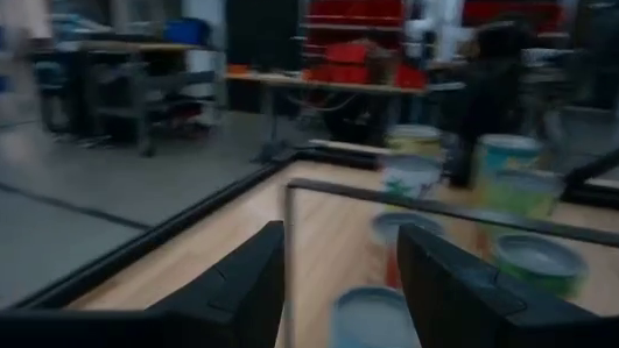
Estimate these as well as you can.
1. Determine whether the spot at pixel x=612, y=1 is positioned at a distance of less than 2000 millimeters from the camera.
no
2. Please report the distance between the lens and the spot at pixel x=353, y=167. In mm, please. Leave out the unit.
806
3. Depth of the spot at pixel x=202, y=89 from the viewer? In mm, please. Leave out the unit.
4516
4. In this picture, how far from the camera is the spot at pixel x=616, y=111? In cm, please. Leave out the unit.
394.0
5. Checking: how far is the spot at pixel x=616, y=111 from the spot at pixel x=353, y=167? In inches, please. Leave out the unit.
177.5
